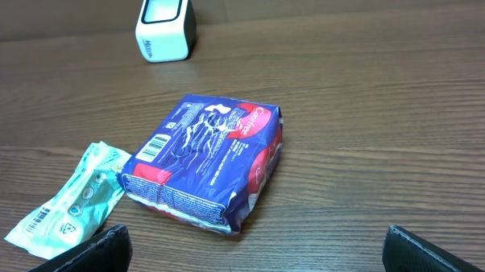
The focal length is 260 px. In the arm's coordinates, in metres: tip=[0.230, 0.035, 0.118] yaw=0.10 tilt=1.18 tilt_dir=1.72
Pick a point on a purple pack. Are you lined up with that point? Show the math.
Purple pack: at (196, 173)
Spot straight below the gripper: below the picture
Gap right in the picture ≈ -0.058 m
Gap up in the picture ≈ 0.089 m
Picture right, in the arm's axes = (cos(yaw), sin(yaw)) = (cos(0.10), sin(0.10)) = (0.995, 0.100)
Picture up, in the arm's axes = (-sin(yaw), cos(yaw)) = (-0.100, 0.995)
Move = gap right × picture right + gap up × picture up = -0.058 × (0.995, 0.100) + 0.089 × (-0.100, 0.995) = (-0.067, 0.083) m
Goal = tip + move = (0.230, 0.035) + (-0.067, 0.083) = (0.163, 0.118) m
Length of the move = √((-0.067)² + 0.083²) = 0.107 m
Lined up (within 0.02 m)? 0.107 ≥ 0.02, so no
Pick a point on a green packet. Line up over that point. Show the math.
Green packet: at (63, 222)
Spot straight below the gripper: below the picture
Gap right in the picture ≈ -0.188 m
Gap up in the picture ≈ 0.067 m
Picture right, in the arm's axes = (cos(yaw), sin(yaw)) = (cos(0.10), sin(0.10)) = (0.995, 0.100)
Picture up, in the arm's axes = (-sin(yaw), cos(yaw)) = (-0.100, 0.995)
Move = gap right × picture right + gap up × picture up = -0.188 × (0.995, 0.100) + 0.067 × (-0.100, 0.995) = (-0.194, 0.048) m
Goal = tip + move = (0.230, 0.035) + (-0.194, 0.048) = (0.036, 0.083) m
Length of the move = √((-0.194)² + 0.048²) = 0.200 m
Already lined up (within 0.02 m)? 0.200 ≥ 0.02, so no
